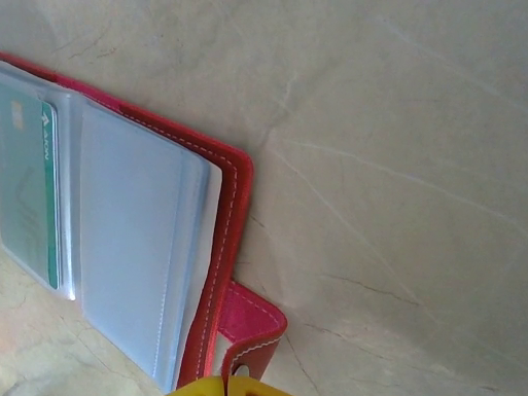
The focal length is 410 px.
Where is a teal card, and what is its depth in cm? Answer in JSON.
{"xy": [22, 120], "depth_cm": 16.7}
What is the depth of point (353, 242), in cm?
9.9
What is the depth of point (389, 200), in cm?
9.1
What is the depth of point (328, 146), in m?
0.10
